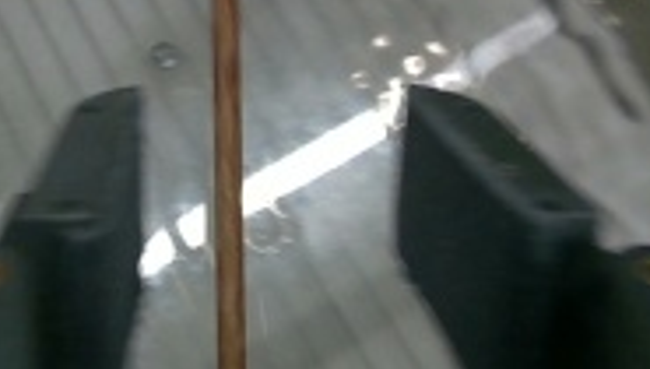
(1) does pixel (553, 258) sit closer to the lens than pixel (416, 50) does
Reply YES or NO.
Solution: YES
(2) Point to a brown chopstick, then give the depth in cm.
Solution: (223, 110), 20.4 cm
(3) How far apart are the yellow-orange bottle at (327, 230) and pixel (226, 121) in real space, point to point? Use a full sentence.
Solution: No yellow-orange bottle in view, so I can't say.
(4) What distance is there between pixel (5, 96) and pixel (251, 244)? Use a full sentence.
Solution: The direct distance between pixel (5, 96) and pixel (251, 244) works out to 7.7 cm.
